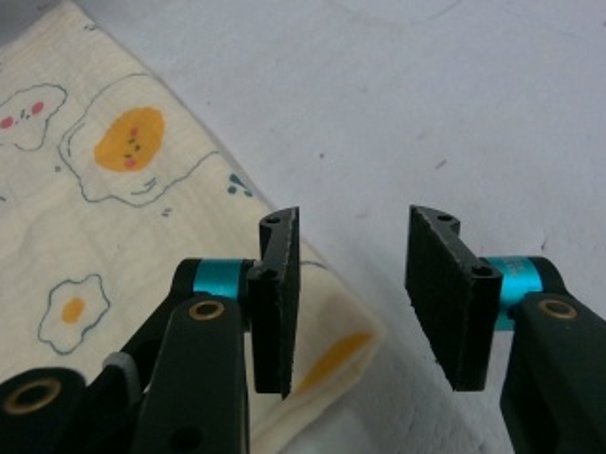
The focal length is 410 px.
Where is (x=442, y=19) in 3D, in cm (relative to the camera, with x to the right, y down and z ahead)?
(6.1, -9.0, 17.7)

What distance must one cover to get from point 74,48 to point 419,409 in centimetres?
26.6

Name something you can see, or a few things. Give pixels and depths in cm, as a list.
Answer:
- cloth [53, 190]: 19.3 cm

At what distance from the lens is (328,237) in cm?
14.1

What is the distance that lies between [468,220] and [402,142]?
0.130 ft

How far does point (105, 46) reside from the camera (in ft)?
0.769

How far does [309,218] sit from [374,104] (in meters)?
0.055

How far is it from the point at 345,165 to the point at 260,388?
9.7 centimetres

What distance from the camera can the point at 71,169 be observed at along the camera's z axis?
0.644 ft

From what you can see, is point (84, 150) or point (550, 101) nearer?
point (550, 101)

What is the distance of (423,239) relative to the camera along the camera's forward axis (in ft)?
0.295

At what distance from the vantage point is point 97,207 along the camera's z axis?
179 mm

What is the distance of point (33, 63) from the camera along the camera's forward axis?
0.839ft

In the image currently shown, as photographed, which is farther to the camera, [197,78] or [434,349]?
[197,78]

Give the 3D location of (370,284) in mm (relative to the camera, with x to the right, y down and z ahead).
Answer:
(21, 18, 128)

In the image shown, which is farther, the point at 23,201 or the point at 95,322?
the point at 23,201

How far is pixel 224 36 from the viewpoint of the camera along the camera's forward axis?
215mm

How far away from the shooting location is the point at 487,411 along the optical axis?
0.103m
